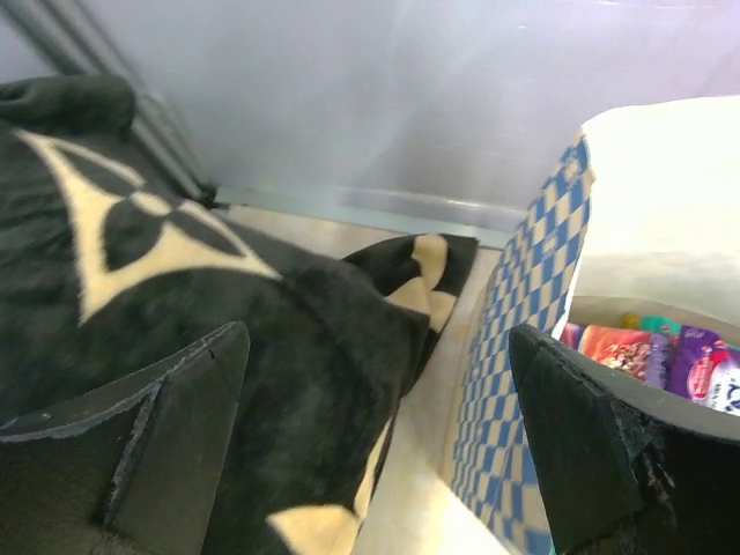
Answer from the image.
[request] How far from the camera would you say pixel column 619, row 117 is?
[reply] 17.3 cm
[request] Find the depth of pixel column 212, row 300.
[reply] 25.4 cm
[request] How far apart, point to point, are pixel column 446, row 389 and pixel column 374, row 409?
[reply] 11.6 cm
